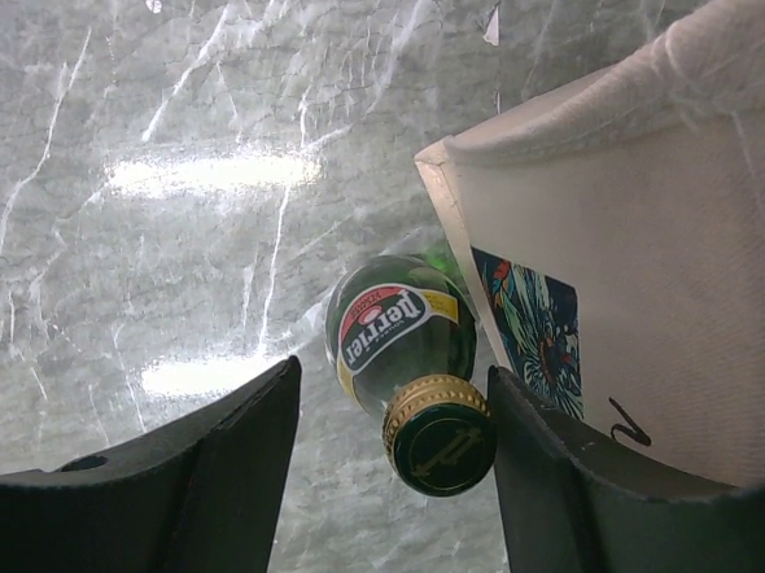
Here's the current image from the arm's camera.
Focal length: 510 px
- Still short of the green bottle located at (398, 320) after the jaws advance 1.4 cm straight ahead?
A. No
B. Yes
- B. Yes
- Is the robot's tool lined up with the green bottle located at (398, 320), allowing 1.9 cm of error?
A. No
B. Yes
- B. Yes
